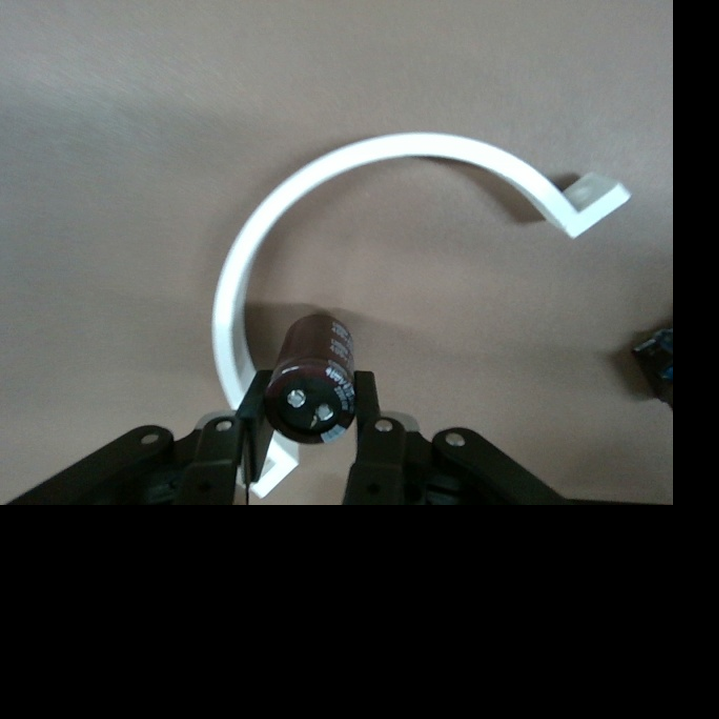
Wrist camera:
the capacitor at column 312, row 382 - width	3cm
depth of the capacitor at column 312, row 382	13cm
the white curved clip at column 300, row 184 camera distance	15cm
